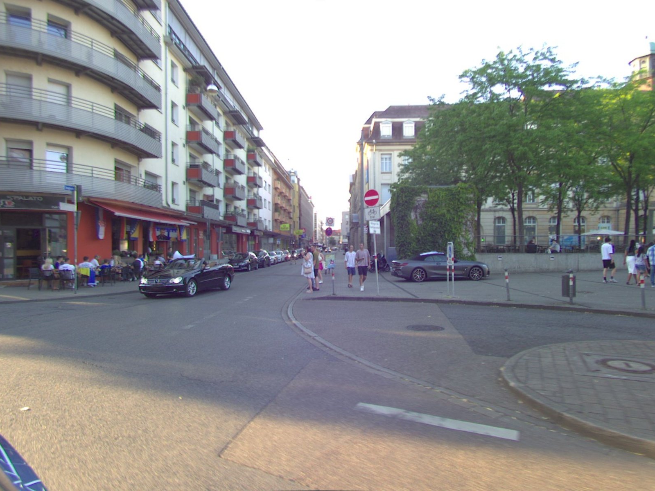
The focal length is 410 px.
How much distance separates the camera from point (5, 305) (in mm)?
12858

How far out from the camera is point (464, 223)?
23117 mm

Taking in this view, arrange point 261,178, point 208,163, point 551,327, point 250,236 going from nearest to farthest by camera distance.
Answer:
point 551,327 < point 208,163 < point 250,236 < point 261,178

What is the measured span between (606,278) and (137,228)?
24.3m

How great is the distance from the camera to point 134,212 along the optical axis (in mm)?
22781

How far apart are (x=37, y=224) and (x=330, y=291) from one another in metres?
16.0

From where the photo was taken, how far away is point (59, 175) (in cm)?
1719

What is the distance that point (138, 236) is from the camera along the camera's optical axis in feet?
78.4

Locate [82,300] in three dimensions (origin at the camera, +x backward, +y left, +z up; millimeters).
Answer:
(-13924, 8415, -1834)

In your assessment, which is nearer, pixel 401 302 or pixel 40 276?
pixel 401 302

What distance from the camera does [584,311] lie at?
35.0 feet

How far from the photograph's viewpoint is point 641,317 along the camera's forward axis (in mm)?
9896

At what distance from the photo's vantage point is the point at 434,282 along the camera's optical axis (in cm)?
2018

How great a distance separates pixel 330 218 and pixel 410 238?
562 centimetres

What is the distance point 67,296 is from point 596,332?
1586cm

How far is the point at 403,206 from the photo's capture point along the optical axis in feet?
75.8

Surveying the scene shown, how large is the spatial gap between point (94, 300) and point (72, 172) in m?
7.73

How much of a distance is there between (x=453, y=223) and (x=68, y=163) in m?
19.8

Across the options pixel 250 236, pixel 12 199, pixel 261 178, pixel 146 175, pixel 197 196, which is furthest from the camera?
pixel 261 178

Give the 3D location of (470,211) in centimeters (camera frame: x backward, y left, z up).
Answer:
(-2315, -807, 188)

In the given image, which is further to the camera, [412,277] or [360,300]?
[412,277]

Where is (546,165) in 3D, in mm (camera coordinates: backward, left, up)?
(-22496, -12005, 4297)

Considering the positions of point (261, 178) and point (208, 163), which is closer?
point (208, 163)
